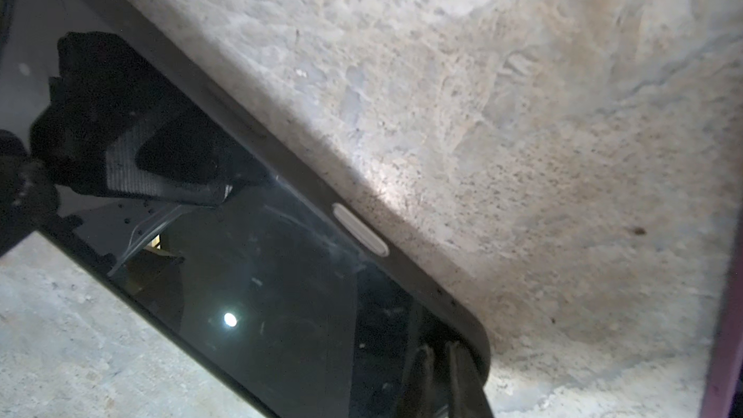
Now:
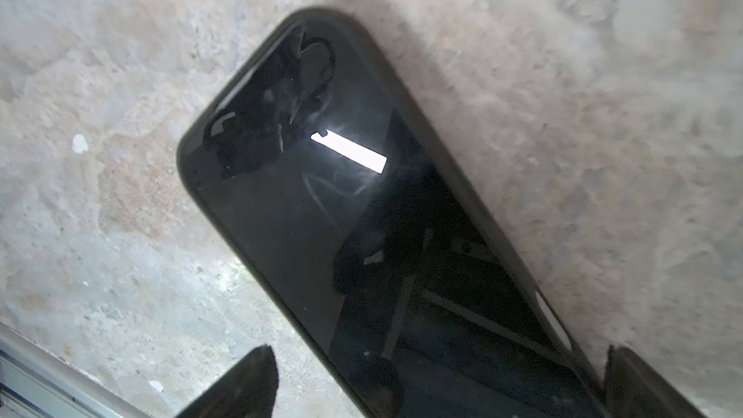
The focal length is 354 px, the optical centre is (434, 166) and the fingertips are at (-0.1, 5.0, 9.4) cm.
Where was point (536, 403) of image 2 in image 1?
[372, 323]
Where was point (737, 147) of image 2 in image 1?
[465, 3]
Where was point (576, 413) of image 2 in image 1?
[408, 319]
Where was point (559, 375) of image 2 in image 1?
[387, 287]
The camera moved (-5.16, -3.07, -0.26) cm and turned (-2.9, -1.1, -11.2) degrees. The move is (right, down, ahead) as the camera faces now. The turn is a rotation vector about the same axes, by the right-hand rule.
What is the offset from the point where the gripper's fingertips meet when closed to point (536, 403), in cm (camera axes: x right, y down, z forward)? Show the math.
In image 1: (372, 323)
Lens distortion: small
Without the rotation = (372, 323) rotated by (2.9, 1.1, 11.2) degrees = (353, 288)
Shift in x = 353 - 536 = -183 px
Pixels from centre = 353 - 434 = -81 px
Depth = (focal length · move right - pixels from centre · move ahead) / shift = (354 · (-5.16) - (-81) · (-0.26)) / (-183) = (-1826.64 - 21.06) / (-183) = -1847.7 / (-183) = 10.1 cm
Right of the camera ≈ 2.9 cm
Down from the camera ≈ 6.3 cm
Offset = (right, down, depth) - fingertips = (2.9, 6.3, 10.1) - (-0.1, 5.0, 9.4) = (3.0, 1.3, 0.7) cm
Would closing now pinch that exact spot? maybe
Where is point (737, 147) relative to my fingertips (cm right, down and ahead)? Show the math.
In image 1: (465, 3)
Lens distortion: small
Without the rotation = (465, 3) rotated by (2.9, 1.1, 11.2) degrees = (506, -9)
Shift in x = 506 - 737 = -231 px
Pixels from centre = 506 - 434 = 72 px
Depth = (focal length · move right - pixels from centre · move ahead) / shift = (354 · (-5.16) - 72 · (-0.26)) / (-231) = (-1826.64 - (-18.72)) / (-231) = -1807.92 / (-231) = 7.8 cm
Right of the camera = (x - centre x) · depth / focal length = (737 - 434) · 7.8 / 354 = 6.7 cm
Down from the camera = (y - centre y) · depth / focal length = (147 - 166) · 7.8 / 354 = -0.4 cm
Offset = (right, down, depth) - fingertips = (6.7, -0.4, 7.8) - (-0.1, 5.0, 9.4) = (6.8, -5.4, -1.6) cm
Would closing now pinch that exact spot? no
